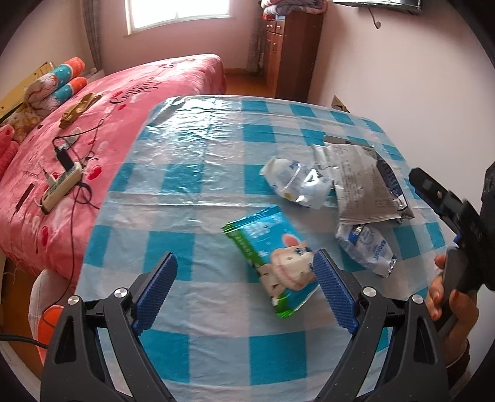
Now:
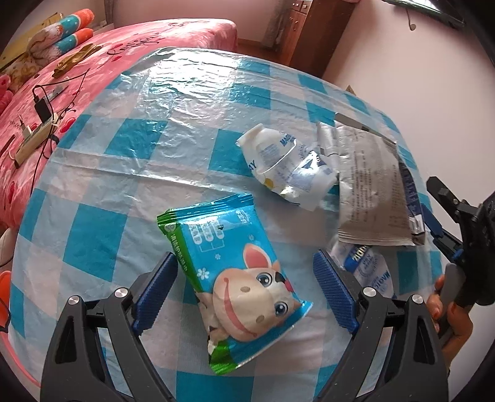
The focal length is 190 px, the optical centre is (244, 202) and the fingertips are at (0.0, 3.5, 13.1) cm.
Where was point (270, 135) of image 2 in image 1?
[282, 163]
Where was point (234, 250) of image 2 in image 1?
[277, 238]
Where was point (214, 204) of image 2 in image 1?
[256, 215]
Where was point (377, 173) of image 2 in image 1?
[360, 174]
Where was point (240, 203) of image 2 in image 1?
[272, 212]
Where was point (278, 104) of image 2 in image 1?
[280, 136]
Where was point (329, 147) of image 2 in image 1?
[323, 163]
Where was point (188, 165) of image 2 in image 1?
[230, 193]
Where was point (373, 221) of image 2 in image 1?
[363, 206]
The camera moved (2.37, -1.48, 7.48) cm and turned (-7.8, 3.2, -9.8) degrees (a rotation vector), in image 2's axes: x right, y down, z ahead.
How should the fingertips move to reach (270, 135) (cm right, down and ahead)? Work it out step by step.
In image 1: (282, 163)
Lens distortion: small
Without the rotation = (282, 163) rotated by (7.8, -3.2, 9.8) degrees = (281, 142)
Disparity in x = 281 − 270 = 11 px
Pixels from centre = 281 − 244 = 37 px
Depth = (focal length × move right − pixels from centre × move ahead) ÷ disparity = (190 × 2.37 − 37 × 7.48) ÷ 11 = (450.3 − 276.76) ÷ 11 = 173.54 ÷ 11 = 15.8 cm
Right of the camera ≈ 2.2 cm
Down from the camera ≈ -5.8 cm
From the fingertips = (right, down, depth) − fingertips = (2.2, -5.8, 15.8) − (0.0, 3.5, 13.1) = (2.2, -9.3, 2.7) cm
Between the fingers? no
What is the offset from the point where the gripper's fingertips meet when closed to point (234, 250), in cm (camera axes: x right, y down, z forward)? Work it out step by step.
In image 1: (277, 238)
Lens distortion: small
Without the rotation = (277, 238) rotated by (7.8, -3.2, 9.8) degrees = (261, 216)
Disparity in y = 216 − 250 = -34 px
Pixels from centre = 216 − 202 = 14 px
Depth = (focal length × move down − pixels from centre × move ahead) ÷ disparity = (190 × (-1.48) − 14 × 7.48) ÷ (-34) = (-281.2 − 104.72) ÷ (-34) = -385.92 ÷ (-34) = 11.4 cm
Right of the camera = (x − centre x) × depth ÷ focal length = (234 − 244) × 11.4 ÷ 190 = -0.6 cm
Down from the camera = (y − centre y) × depth ÷ focal length = (250 − 202) × 11.4 ÷ 190 = 2.9 cm
From the fingertips = (right, down, depth) − fingertips = (-0.6, 2.9, 11.4) − (0.0, 3.5, 13.1) = (-0.6, -0.6, -1.7) cm
Between the fingers? yes
